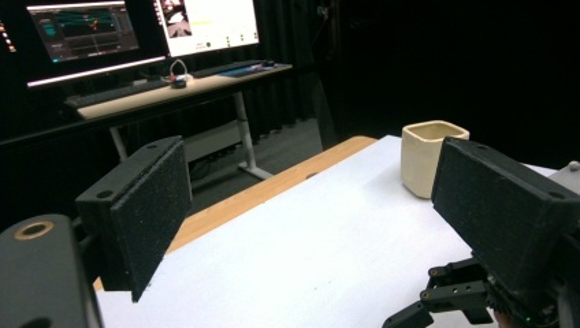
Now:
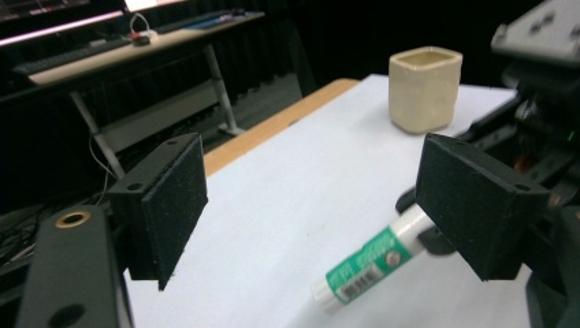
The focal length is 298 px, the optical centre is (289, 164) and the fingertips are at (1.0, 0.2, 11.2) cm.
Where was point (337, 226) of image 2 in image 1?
[344, 283]
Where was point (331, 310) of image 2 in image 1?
out of view
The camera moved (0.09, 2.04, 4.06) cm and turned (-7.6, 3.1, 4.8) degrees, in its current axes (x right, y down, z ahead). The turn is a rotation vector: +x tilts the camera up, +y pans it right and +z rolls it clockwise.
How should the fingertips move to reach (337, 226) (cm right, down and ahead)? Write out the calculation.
In image 1: (344, 283)
Lens distortion: small
Without the rotation = (344, 283) rotated by (7.6, -3.1, -4.8) degrees = (333, 234)
Disparity in y = 234 − 226 = 8 px, too small to triangulate
Depth by eye ≈ 34.3 cm
Right of the camera = (x − centre x) × depth ÷ focal length = (337 − 289) × 34.3 ÷ 298 = 5.5 cm
Down from the camera = (y − centre y) × depth ÷ focal length = (226 − 164) × 34.3 ÷ 298 = 7.1 cm
From the fingertips = (right, down, depth) − fingertips = (5.5, 7.1, 34.3) − (1.0, 0.2, 11.2) = (4.5, 6.9, 23.1) cm
Would the fingertips close on that exact spot? no
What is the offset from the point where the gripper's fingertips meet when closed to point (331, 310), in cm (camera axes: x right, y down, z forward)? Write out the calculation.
In image 1: out of view, so can't triangulate
Depth by eye ≈ 21.6 cm
Right of the camera = (x − centre x) × depth ÷ focal length = (331 − 289) × 21.6 ÷ 298 = 3.0 cm
Down from the camera = (y − centre y) × depth ÷ focal length = (310 − 164) × 21.6 ÷ 298 = 10.6 cm
From the fingertips = (right, down, depth) − fingertips = (3.0, 10.6, 21.6) − (1.0, 0.2, 11.2) = (2.0, 10.4, 10.4) cm
Would the fingertips close on that exact spot? no
